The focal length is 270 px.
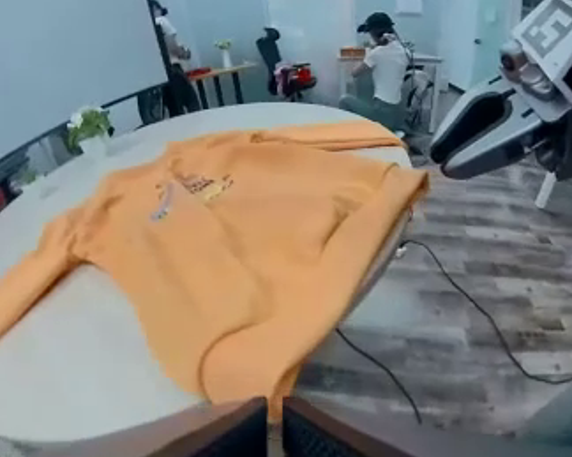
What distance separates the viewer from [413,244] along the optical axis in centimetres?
131.1

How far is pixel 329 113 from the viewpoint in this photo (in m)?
0.654

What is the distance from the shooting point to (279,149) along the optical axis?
397 mm

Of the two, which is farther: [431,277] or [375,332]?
[431,277]

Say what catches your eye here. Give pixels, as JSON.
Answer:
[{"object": "whiteboard", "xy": [15, 44]}]

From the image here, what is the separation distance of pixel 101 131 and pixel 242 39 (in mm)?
3459

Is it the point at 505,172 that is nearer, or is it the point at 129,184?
the point at 129,184

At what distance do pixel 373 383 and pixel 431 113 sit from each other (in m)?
2.683

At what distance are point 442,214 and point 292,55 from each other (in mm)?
2942

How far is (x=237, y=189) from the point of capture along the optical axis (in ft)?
1.125

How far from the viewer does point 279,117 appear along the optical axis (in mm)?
673

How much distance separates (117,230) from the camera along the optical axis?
29.9cm

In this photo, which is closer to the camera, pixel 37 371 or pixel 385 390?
pixel 37 371

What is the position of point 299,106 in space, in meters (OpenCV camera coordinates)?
(0.040, -0.348, 0.743)

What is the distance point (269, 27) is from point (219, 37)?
0.672 metres

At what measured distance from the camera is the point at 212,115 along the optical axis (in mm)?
822

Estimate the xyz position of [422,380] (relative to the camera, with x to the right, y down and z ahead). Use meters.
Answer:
(0.481, 0.506, 0.772)

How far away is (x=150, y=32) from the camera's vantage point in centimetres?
114.0
